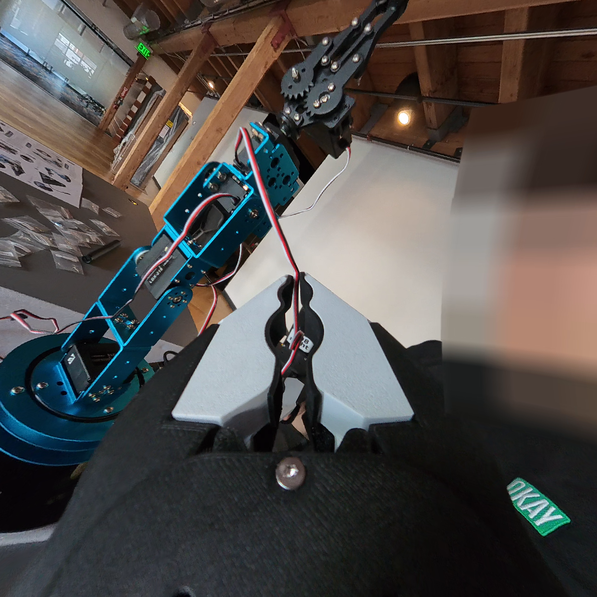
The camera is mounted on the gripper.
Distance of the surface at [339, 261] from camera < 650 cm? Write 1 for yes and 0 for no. 1
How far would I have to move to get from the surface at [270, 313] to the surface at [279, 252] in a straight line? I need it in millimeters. 3471 mm
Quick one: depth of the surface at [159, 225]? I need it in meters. 2.855 m
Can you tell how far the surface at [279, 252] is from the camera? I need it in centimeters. 350.3 cm
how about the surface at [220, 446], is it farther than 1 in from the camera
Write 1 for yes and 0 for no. 1
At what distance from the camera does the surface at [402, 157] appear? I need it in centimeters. 283.7 cm
